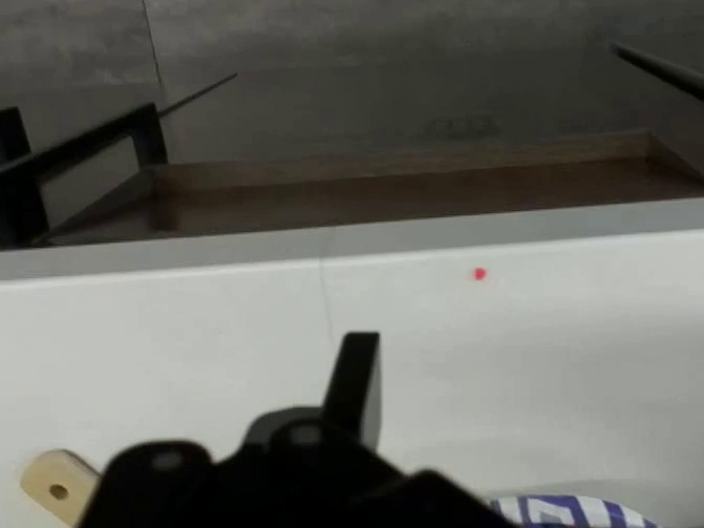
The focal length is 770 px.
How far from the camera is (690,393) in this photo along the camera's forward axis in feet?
0.943

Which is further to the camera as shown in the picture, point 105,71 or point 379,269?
point 105,71

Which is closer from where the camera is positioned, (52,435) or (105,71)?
(52,435)

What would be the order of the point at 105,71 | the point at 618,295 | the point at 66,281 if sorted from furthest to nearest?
the point at 105,71
the point at 66,281
the point at 618,295

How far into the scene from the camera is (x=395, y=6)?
1.046 meters

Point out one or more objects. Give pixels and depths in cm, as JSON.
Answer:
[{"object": "open drawer", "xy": [417, 187], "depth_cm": 49.3}]

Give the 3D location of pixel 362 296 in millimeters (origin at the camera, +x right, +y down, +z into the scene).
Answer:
(4, 12, 288)

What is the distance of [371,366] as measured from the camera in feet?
0.468

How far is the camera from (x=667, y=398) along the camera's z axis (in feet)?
0.949

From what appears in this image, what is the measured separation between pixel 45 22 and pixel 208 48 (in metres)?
0.216

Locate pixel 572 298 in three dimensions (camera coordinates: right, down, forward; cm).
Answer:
(8.2, 1.3, 27.9)

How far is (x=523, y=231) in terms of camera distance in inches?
11.18

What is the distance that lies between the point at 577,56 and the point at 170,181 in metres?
0.669

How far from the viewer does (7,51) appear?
1.121 metres

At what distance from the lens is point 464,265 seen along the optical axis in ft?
0.916

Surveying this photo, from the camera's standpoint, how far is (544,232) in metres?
0.282

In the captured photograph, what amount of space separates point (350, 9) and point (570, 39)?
30.0 cm

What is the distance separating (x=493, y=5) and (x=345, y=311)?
849 mm
